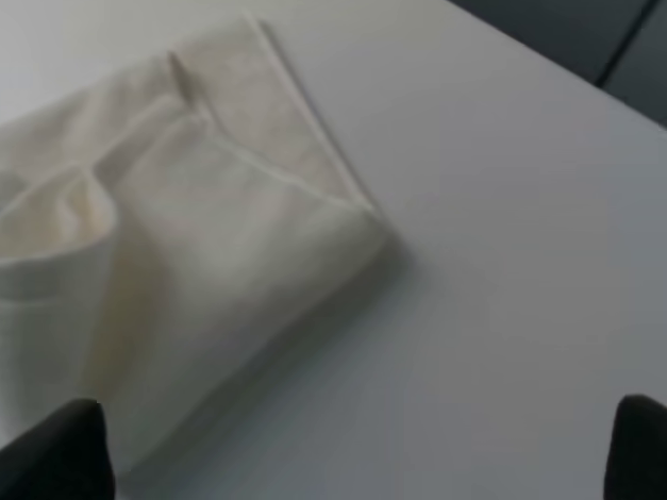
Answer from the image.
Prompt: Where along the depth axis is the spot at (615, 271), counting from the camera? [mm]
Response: 359

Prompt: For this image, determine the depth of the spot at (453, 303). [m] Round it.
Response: 0.36

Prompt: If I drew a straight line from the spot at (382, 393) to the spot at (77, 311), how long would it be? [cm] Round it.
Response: 16

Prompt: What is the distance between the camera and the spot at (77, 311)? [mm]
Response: 299

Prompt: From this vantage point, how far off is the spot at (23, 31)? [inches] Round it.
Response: 17

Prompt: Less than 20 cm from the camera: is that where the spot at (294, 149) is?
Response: No

